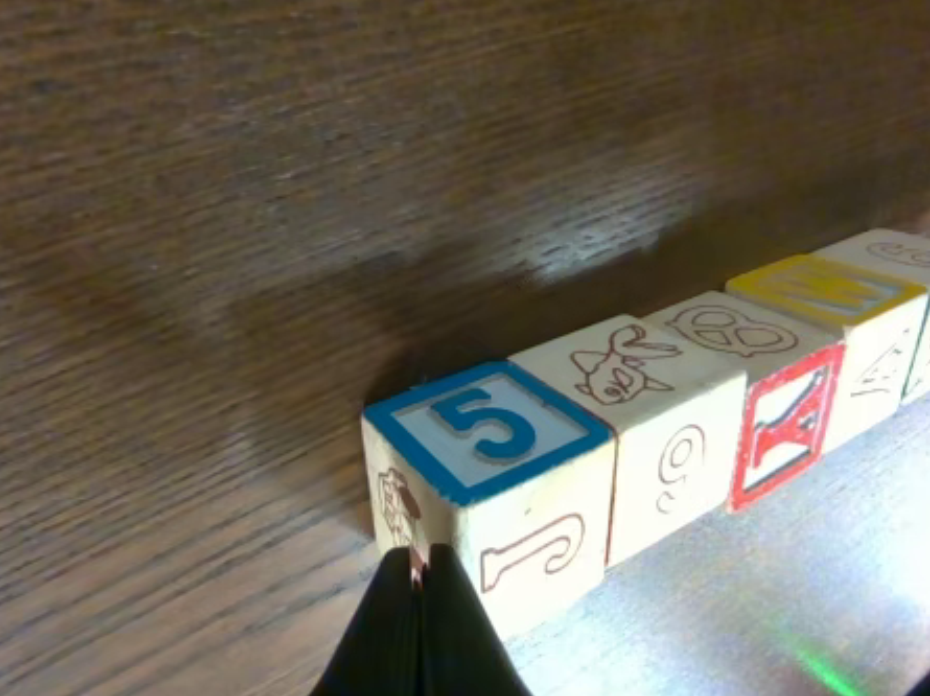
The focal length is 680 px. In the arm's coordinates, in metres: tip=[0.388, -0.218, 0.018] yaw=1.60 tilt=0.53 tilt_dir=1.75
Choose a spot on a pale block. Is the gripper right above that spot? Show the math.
Pale block: pixel (655, 383)
Where the gripper would land: (340, 483)
Gap right in the image ~ 0.047 m
Gap up in the image ~ 0.019 m
Image right, in the arm's axes = (cos(yaw), sin(yaw)) = (cos(1.60), sin(1.60)) = (-0.029, 1.000)
Image up, in the arm's axes = (-sin(yaw), cos(yaw)) = (-1.000, -0.029)
Move = gap right * image right + gap up * image up = 0.047 * (-0.029, 1.000) + 0.019 * (-1.000, -0.029) = (-0.020, 0.046) m
Goal = tip + move = (0.388, -0.218) + (-0.020, 0.046) = (0.368, -0.172) m
Length of the move = sqrt((-0.020)**2 + 0.046**2) = 0.050 m
Lined up (within 0.02 m)? 0.050 >= 0.02, so no
